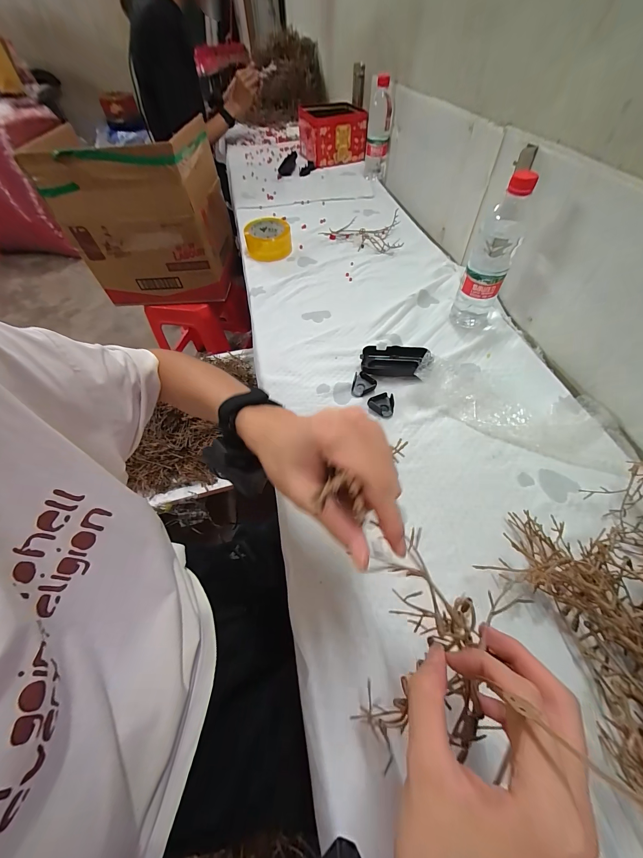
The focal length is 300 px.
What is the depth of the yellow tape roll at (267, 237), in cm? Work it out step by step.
Endpoints: (244, 239), (291, 239)
Physical size ≈ 11.3 cm
Size in pixels = 291 - 244 = 47 px
Distance = focal length × physical size / size in pixels = 300 × 11.3 / 47 = 72.1 cm
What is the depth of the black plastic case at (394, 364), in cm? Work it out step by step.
Endpoints: (361, 354), (429, 355)
Physical size ≈ 11.0 cm
Size in pixels = √((429 - 361)² + (355 - 354)²) = 68 px
Distance = focal length × physical size / size in pixels = 300 × 11.0 / 68 = 48.5 cm
